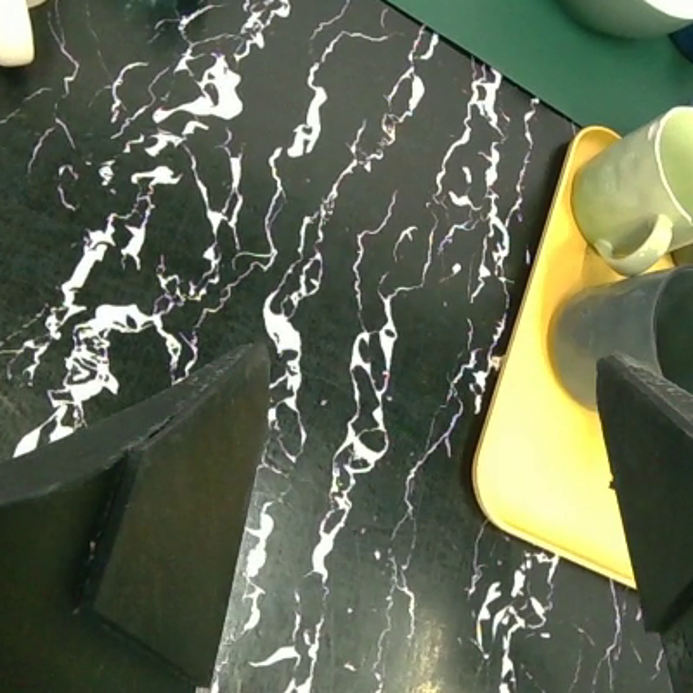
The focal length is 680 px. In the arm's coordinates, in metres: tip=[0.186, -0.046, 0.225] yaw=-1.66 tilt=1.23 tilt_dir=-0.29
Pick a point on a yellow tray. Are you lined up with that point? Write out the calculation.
Yellow tray: at (541, 463)
Where the gripper would land if it went straight down: (220, 439)
Gap right in the image ~ 0.195 m
Gap up in the image ~ -0.005 m
Image right, in the arm's axes = (cos(yaw), sin(yaw)) = (cos(-1.66), sin(-1.66)) = (-0.089, -0.996)
Image up, in the arm's axes = (-sin(yaw), cos(yaw)) = (0.996, -0.089)
Move = gap right * image right + gap up * image up = 0.195 * (-0.089, -0.996) + (-0.005) * (0.996, -0.089) = (-0.022, -0.194) m
Goal = tip + move = (0.186, -0.046) + (-0.022, -0.194) = (0.164, -0.240) m
Length of the move = sqrt((-0.022)**2 + (-0.194)**2) = 0.195 m
Lined up (within 0.02 m)? 0.195 >= 0.02, so no
